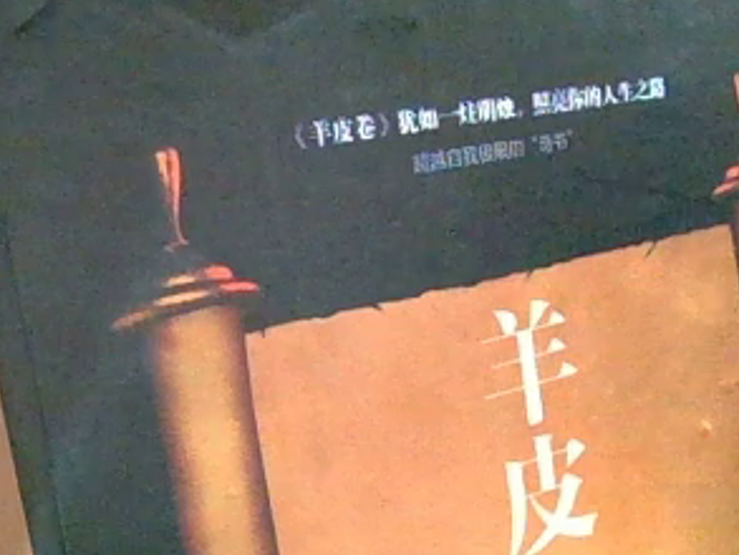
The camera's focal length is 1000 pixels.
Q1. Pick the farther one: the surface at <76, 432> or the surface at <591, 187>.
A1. surface at <591, 187>

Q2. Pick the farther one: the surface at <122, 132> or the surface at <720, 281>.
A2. surface at <720, 281>

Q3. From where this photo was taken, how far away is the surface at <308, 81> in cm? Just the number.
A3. 11.3

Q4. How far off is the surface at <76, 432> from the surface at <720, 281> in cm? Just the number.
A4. 9.7

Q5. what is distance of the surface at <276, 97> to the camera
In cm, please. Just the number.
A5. 11.1

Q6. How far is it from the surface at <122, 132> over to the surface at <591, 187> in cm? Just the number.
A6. 6.5

